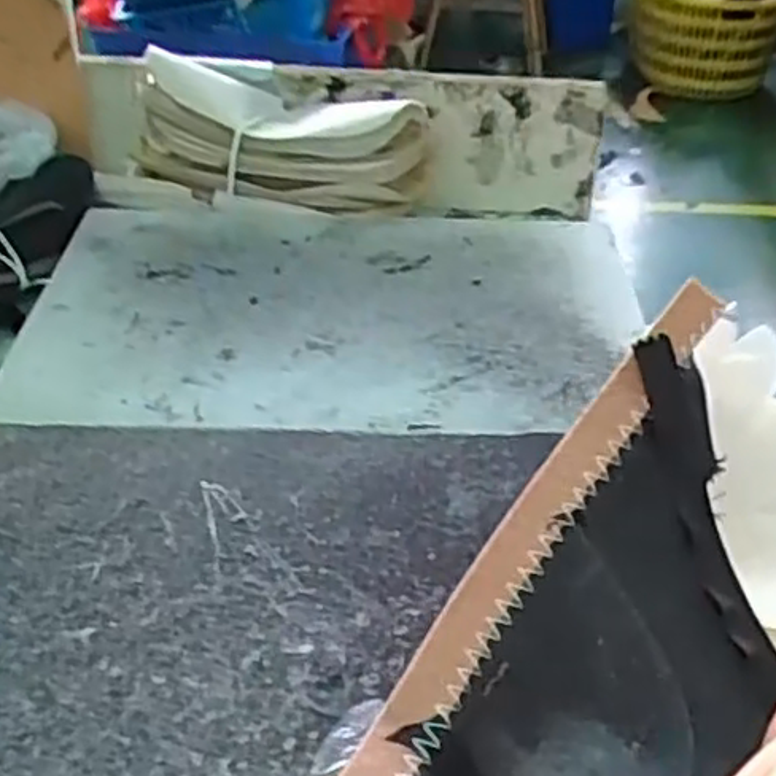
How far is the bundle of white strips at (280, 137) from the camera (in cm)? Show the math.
Opposite edges: (139, 111), (428, 156)
Physical size: about 16.6 cm
Size in pixels = sqrt((428 - 139)^2 + (156 - 111)^2) = 292 px
Focal length: about 990 px
Depth = focal length * physical size / size in pixels = 990 * 16.6 / 292 = 56.3 cm
